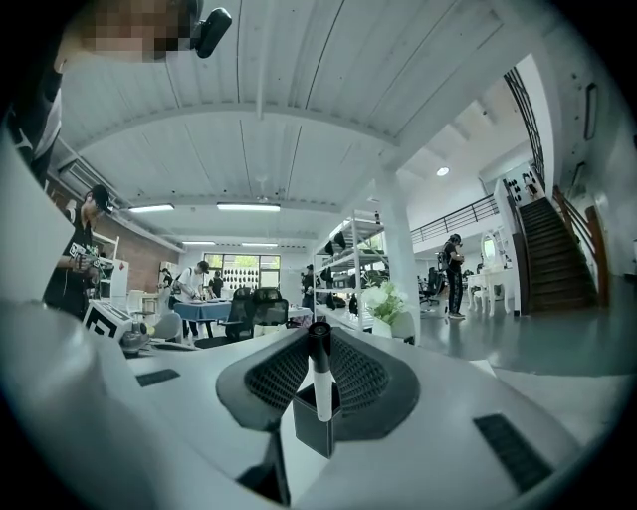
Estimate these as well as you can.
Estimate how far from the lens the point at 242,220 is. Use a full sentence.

The range from the camera to the point at 242,220 is 12.4ft.

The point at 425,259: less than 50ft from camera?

Yes.

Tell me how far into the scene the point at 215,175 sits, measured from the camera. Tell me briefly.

From the lens, the point at 215,175 is about 6.9ft away.

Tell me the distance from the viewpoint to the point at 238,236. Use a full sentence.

Relative to the camera, the point at 238,236 sits at a depth of 13.9ft.

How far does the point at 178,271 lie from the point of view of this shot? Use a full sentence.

The distance from the camera to the point at 178,271 is 13.6ft.

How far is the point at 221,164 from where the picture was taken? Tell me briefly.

The depth of the point at 221,164 is 6.2ft.

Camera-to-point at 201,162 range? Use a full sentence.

The range from the camera to the point at 201,162 is 5.8ft.

